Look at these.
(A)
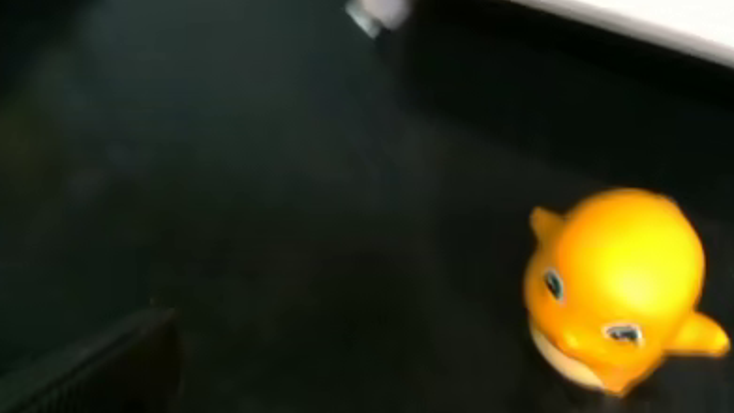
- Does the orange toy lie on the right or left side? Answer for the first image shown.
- right
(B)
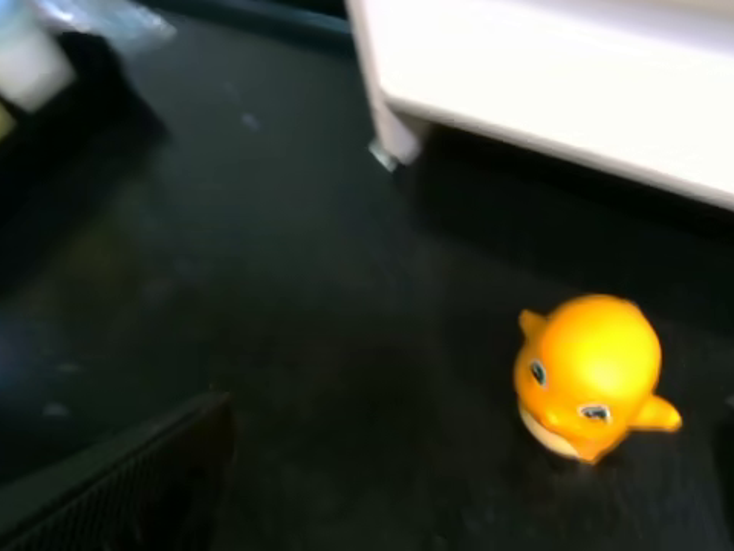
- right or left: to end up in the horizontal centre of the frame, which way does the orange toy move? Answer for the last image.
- left
